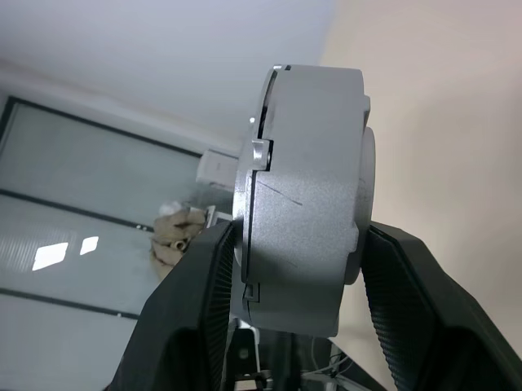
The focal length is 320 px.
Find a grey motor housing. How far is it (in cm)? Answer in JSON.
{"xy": [303, 195], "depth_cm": 8.5}
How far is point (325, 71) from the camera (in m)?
0.105
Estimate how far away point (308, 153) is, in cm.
8.7
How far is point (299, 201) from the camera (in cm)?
8.5
